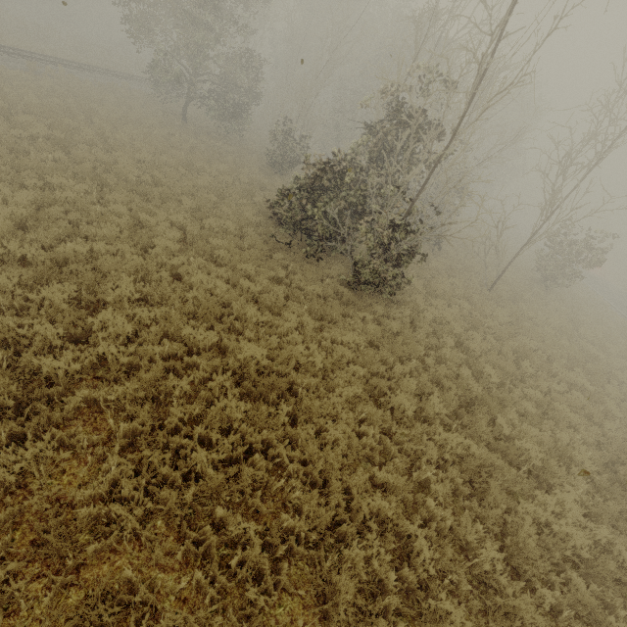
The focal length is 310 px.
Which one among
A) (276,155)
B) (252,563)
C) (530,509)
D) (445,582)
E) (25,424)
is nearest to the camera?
(252,563)

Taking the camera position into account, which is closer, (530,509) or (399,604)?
(399,604)

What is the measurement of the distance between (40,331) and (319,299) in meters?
7.13

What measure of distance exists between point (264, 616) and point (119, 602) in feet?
5.42

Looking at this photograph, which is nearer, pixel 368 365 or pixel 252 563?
pixel 252 563

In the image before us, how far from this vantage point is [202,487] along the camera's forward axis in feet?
14.4

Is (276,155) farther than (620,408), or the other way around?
(276,155)

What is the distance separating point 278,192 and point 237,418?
26.4 ft

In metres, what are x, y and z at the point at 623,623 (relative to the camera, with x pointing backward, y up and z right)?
(-4.76, -4.71, 4.71)

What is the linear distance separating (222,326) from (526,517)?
699 cm

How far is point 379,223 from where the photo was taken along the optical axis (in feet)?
30.7

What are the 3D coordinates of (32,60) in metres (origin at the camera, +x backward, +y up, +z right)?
(-21.09, 17.04, -18.89)

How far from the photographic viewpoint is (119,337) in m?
6.01

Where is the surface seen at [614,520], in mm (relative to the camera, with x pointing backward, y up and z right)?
(-6527, -4314, 6272)

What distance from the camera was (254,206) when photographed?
13922mm

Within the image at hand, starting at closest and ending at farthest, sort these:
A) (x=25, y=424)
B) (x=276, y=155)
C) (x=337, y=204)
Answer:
(x=25, y=424) < (x=337, y=204) < (x=276, y=155)

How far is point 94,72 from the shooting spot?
25.5 m

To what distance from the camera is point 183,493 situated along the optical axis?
14.1ft

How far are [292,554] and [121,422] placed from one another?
3084mm

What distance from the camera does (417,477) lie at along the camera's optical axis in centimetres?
595

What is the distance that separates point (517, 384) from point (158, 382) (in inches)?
416

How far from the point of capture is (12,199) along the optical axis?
837 centimetres

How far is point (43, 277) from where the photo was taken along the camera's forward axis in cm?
644
